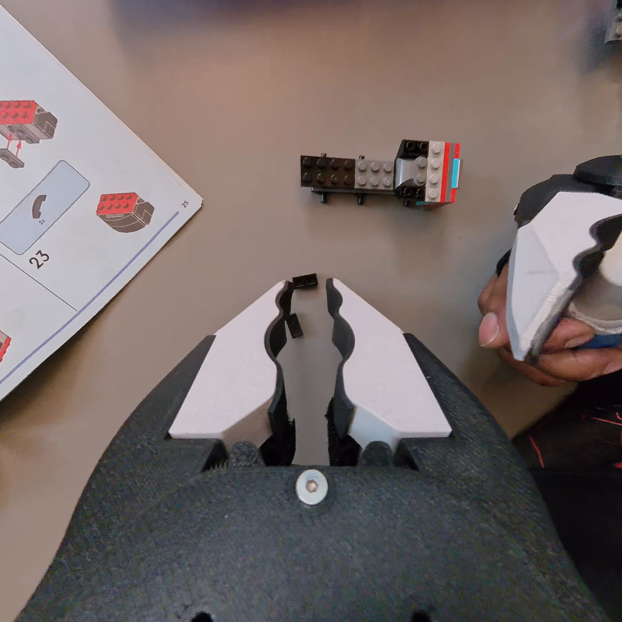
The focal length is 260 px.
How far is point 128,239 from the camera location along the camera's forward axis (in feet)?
0.497

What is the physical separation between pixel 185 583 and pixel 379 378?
0.193ft

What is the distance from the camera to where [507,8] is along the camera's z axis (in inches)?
6.43

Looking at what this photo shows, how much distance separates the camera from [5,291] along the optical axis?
141 mm

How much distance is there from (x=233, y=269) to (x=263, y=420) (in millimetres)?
117

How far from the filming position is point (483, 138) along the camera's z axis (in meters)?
0.176

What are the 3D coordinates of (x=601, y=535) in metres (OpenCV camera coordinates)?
(0.177, 0.137, 0.159)

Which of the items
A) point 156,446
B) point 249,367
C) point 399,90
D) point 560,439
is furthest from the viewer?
point 560,439

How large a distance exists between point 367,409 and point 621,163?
0.567ft

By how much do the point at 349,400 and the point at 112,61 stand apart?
0.203 metres

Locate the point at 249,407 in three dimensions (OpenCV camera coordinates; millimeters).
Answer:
(-16, 26, 70)

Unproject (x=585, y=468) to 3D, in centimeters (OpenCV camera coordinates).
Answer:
(19.8, 11.4, 18.8)

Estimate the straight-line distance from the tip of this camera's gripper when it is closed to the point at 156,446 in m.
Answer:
0.109

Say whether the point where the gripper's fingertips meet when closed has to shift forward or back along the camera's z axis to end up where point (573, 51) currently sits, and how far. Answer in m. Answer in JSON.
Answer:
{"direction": "forward", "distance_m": 0.023}

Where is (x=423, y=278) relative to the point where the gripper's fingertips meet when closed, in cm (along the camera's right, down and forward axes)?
(8.1, -0.8, 3.5)

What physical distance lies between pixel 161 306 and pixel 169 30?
0.487 ft

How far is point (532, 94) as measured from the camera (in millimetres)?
176

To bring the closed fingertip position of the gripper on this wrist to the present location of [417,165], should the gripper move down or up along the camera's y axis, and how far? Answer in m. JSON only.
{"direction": "up", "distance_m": 0.067}

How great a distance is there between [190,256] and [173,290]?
0.078 feet

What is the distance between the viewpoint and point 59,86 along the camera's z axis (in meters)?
0.134

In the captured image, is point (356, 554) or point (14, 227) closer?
point (356, 554)

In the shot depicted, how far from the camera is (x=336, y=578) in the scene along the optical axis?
40 mm

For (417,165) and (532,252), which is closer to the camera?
(532,252)

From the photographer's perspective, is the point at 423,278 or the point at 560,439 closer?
the point at 423,278

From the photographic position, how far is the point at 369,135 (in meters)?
0.164

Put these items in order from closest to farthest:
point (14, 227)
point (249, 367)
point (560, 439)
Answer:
1. point (249, 367)
2. point (14, 227)
3. point (560, 439)

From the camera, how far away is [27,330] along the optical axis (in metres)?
0.144
